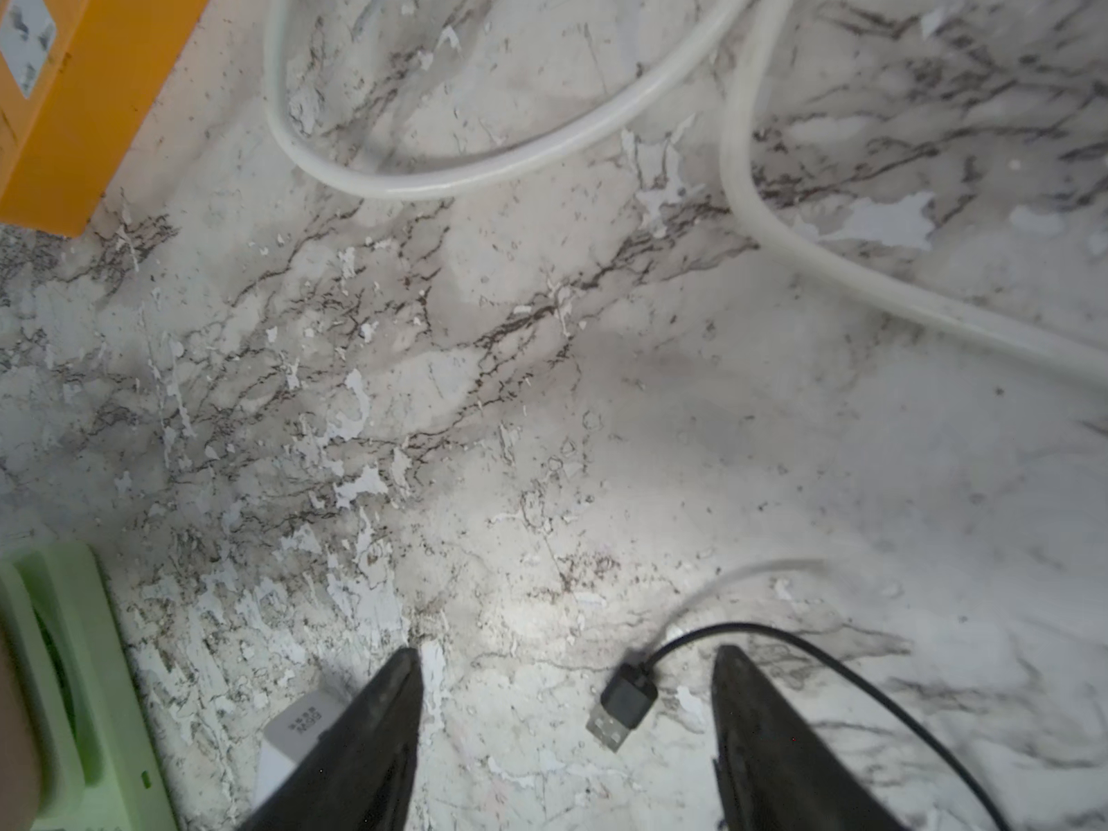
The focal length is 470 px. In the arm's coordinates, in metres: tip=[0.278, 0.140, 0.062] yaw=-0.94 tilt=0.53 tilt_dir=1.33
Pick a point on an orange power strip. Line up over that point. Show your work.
Orange power strip: at (73, 64)
Going straight down, the gripper lands at: (618, 574)
Gap right in the picture ≈ -0.210 m
Gap up in the picture ≈ 0.170 m
Picture right, in the arm's axes = (cos(yaw), sin(yaw)) = (cos(-0.94), sin(-0.94)) = (0.590, -0.808)
Picture up, in the arm's axes = (-sin(yaw), cos(yaw)) = (0.808, 0.590)
Move = gap right * picture right + gap up * picture up = -0.210 * (0.590, -0.808) + 0.170 * (0.808, 0.590) = (0.013, 0.270) m
Goal = tip + move = (0.278, 0.140) + (0.013, 0.270) = (0.291, 0.410) m
Length of the move = sqrt(0.013^2 + 0.270^2) = 0.270 m
Lined up before moving (within 0.02 m)? 0.270 >= 0.02, so no
